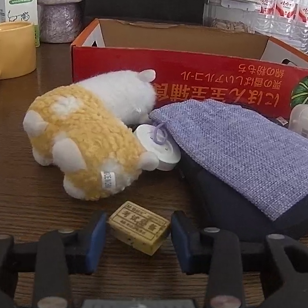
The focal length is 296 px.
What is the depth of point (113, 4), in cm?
57.6
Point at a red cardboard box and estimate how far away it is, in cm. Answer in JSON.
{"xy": [205, 79], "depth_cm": 30.8}
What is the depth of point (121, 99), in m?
0.234
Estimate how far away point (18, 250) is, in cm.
9.2
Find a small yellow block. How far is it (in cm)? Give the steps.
Pixel: (140, 226)
Endpoints: (111, 215), (164, 240)
Apparent span = √((164 - 111)² + (240 - 215)²) = 59 px
Physical span ≈ 3.3 cm
Depth = focal length · physical span / apparent span = 296 · 3.3 / 59 = 16.6 cm
